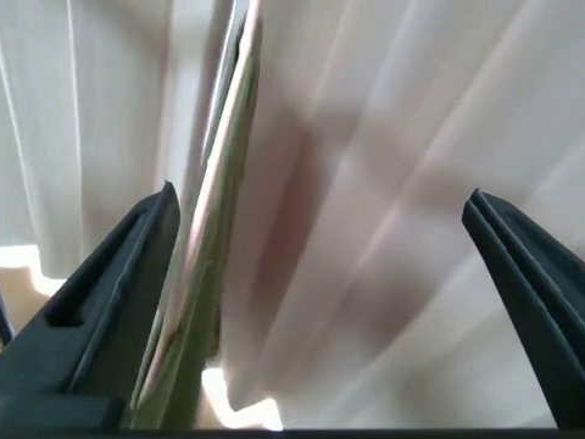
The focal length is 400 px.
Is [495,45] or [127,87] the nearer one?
[495,45]

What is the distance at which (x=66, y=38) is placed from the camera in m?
0.42

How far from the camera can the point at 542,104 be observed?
324 millimetres

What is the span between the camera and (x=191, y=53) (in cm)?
39.1

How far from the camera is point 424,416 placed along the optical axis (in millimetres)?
699

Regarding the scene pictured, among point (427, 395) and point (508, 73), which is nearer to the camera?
point (508, 73)

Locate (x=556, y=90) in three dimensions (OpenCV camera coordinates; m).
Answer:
(0.213, -0.104, 0.315)

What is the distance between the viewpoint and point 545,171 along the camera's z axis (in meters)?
0.36

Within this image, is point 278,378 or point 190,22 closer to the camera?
point 190,22

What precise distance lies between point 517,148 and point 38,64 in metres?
0.52

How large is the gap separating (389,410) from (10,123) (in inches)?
30.50

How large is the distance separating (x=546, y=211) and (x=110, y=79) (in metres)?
0.48

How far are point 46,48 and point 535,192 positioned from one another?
21.03 inches

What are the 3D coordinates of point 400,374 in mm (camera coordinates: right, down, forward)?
(175, 252, 638)

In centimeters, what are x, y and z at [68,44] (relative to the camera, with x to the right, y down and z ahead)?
(-23.8, -18.6, 42.0)

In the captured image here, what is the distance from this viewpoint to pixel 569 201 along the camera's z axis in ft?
1.22

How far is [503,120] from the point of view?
342 mm

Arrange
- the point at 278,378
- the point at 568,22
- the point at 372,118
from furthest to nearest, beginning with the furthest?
the point at 278,378 → the point at 372,118 → the point at 568,22

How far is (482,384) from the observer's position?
59.0cm

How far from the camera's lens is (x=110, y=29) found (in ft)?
1.29

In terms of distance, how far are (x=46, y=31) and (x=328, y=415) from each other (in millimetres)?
808

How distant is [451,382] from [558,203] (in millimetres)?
356

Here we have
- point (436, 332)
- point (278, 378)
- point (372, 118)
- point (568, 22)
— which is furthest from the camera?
point (278, 378)
